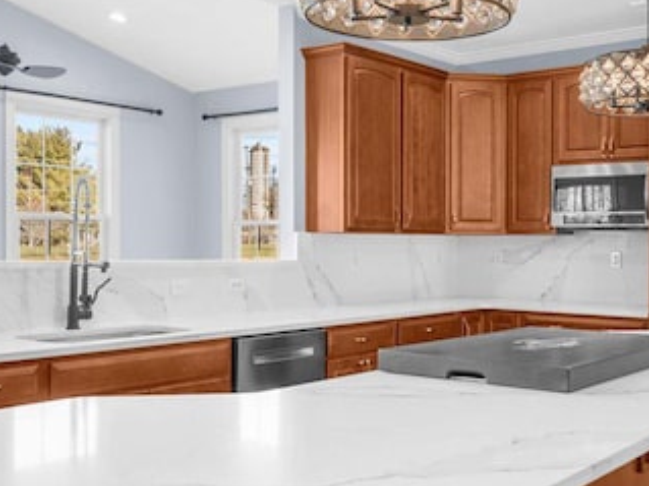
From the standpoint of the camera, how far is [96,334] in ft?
12.1

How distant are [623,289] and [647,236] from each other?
1.19ft

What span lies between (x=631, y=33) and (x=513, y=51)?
2.67ft

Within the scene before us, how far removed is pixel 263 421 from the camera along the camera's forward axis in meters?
1.72

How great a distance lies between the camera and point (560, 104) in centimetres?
509

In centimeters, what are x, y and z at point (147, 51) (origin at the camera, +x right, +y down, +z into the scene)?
(-154, -169, 772)

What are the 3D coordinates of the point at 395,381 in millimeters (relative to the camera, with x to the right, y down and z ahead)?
(186, 357, 2184)

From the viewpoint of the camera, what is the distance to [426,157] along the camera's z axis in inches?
202

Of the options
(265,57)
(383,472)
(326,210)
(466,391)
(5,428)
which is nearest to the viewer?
(383,472)

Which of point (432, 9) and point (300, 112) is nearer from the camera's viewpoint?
point (432, 9)

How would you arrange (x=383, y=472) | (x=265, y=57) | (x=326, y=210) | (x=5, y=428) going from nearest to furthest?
(x=383, y=472) → (x=5, y=428) → (x=326, y=210) → (x=265, y=57)

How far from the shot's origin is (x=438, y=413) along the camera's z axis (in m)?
1.77

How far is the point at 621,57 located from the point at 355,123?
2.19 metres

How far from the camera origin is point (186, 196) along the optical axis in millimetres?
8393

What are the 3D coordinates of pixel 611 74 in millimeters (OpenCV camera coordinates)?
(888, -524, 2538)

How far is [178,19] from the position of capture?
6925 millimetres

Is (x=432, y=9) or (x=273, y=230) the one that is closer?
(x=432, y=9)

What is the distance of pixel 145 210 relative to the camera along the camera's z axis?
8.11m

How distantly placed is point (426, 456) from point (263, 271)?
3.15m

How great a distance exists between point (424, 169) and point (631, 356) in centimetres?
302

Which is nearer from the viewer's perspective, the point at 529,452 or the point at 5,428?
the point at 529,452

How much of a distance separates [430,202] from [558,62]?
129 centimetres

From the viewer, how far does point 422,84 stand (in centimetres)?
511
